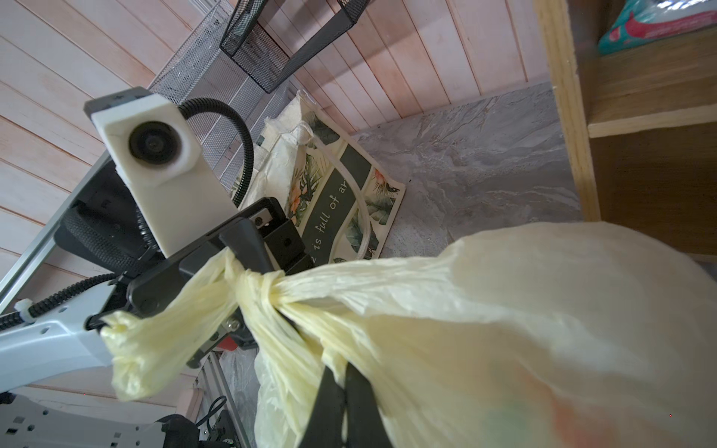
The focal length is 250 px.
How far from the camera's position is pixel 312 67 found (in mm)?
668

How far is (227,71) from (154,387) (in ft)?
2.122

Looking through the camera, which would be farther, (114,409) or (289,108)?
(114,409)

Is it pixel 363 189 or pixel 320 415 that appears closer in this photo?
pixel 320 415

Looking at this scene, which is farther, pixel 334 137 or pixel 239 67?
pixel 239 67

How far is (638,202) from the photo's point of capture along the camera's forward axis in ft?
0.767

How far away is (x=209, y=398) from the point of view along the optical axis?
1.980 feet

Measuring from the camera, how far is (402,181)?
1.679 ft

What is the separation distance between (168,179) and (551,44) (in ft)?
0.672

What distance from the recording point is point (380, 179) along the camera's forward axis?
0.466 meters

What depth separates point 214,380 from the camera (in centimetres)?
62.5

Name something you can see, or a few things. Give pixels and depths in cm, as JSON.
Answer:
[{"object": "knot", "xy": [263, 287], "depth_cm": 10.2}]

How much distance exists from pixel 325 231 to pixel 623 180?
0.361m

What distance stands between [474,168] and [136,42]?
2.510 feet

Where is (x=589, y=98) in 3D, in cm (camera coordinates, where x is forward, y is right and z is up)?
(14.7, 14.6, 6.7)

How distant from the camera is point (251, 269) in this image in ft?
0.411

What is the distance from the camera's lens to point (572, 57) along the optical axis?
0.408ft

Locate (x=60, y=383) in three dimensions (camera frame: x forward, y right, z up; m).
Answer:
(0.555, -0.625, -0.342)
